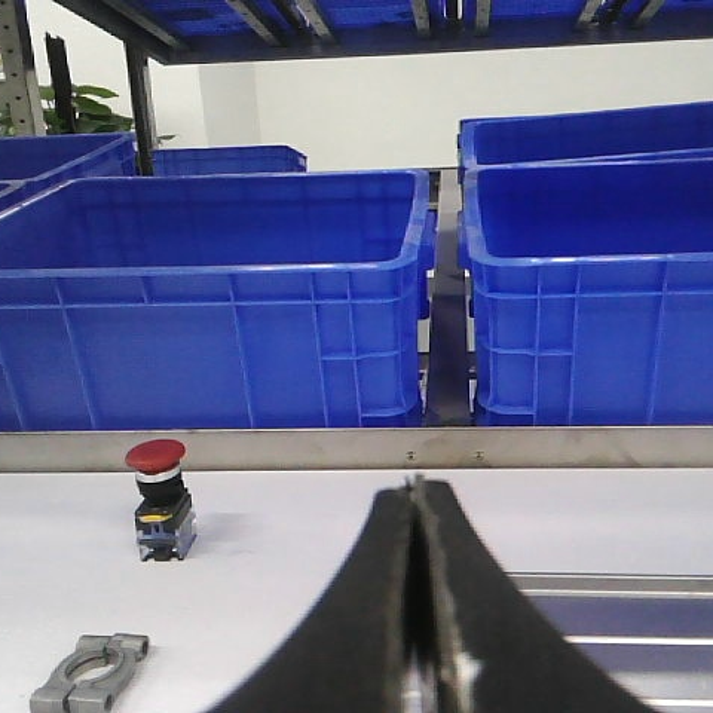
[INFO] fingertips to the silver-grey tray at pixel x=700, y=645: 347 mm
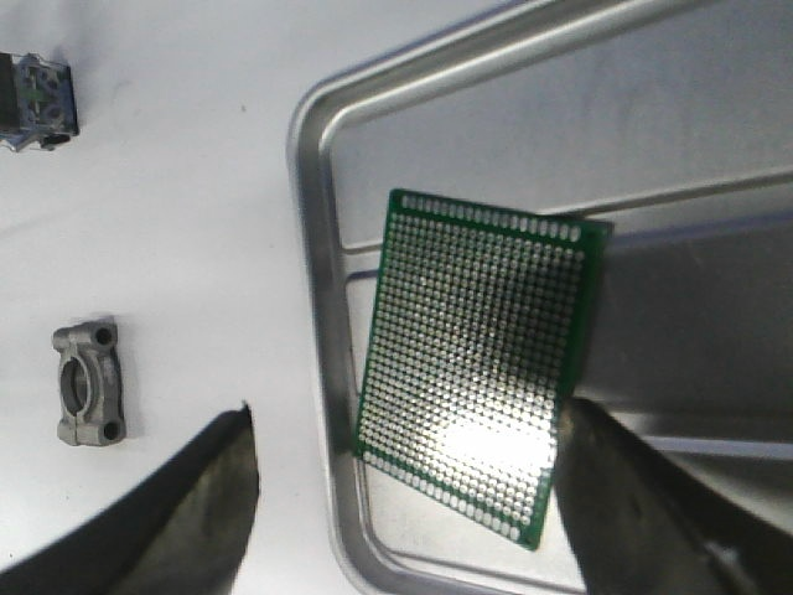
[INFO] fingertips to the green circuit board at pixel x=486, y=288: 51 mm
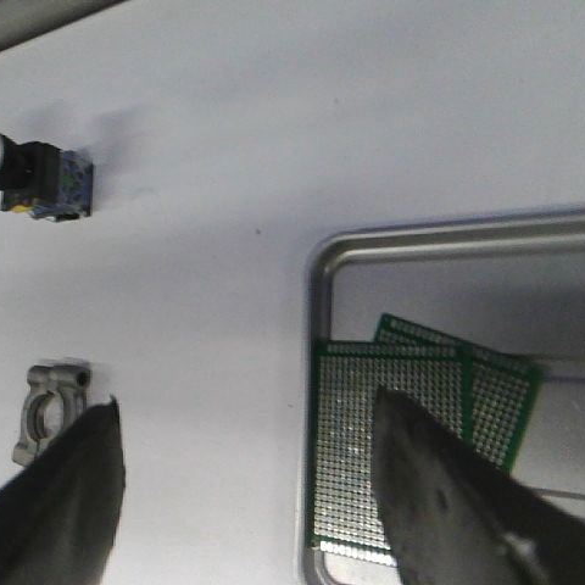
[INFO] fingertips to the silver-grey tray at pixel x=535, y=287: 142 mm
